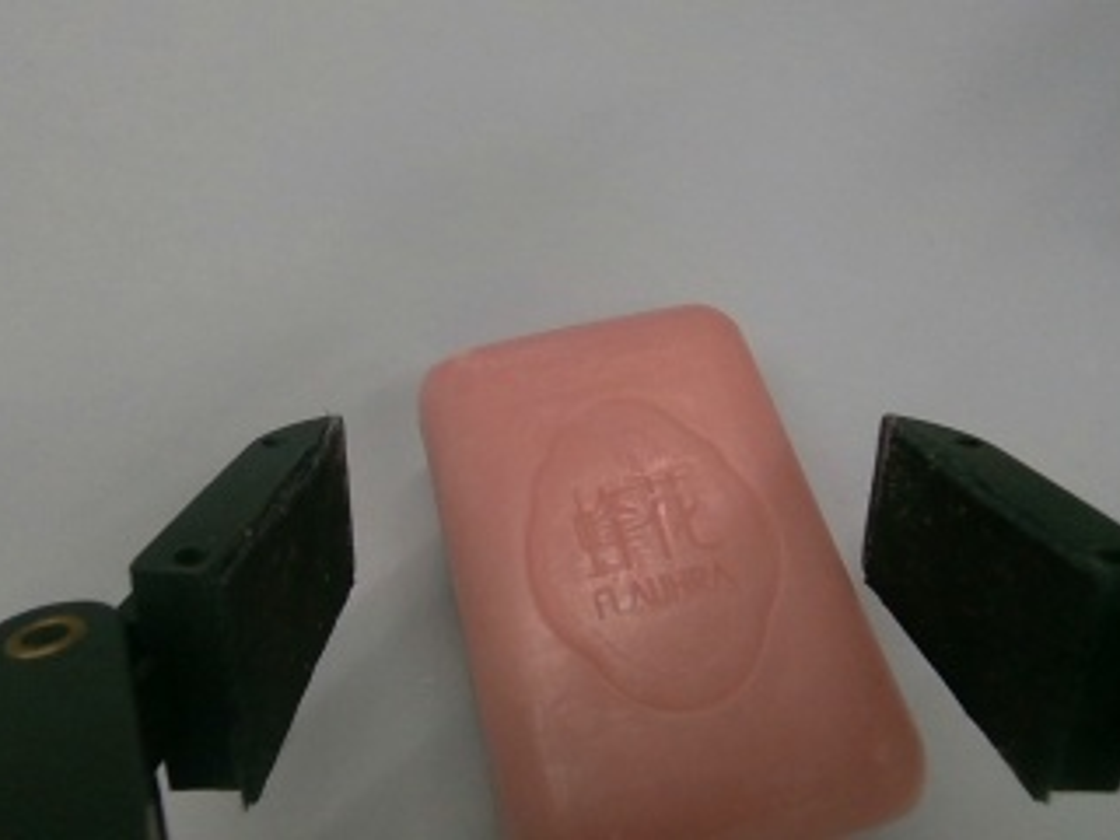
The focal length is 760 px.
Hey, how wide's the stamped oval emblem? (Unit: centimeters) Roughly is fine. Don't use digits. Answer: Four centimetres
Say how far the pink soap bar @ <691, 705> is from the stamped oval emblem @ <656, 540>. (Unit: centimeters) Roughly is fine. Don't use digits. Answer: Two centimetres
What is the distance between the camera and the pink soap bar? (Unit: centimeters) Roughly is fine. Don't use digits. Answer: Nine centimetres
